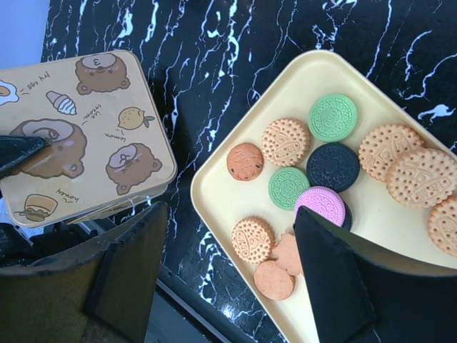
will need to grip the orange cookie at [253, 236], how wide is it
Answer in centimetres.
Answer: 4.7 centimetres
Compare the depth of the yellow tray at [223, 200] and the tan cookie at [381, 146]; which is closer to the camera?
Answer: The tan cookie
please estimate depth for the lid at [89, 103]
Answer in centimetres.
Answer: 32.6 centimetres
